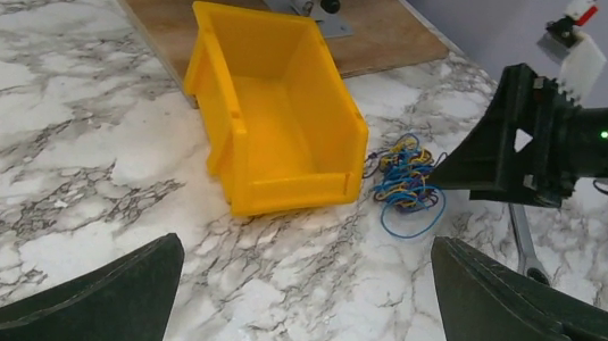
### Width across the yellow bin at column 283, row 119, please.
My estimate is 13.1 cm.

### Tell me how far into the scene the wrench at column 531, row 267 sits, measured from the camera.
Depth: 46.4 cm.

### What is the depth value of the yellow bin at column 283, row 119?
It's 45.3 cm away.

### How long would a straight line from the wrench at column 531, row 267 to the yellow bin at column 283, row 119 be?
They're about 30.0 cm apart.

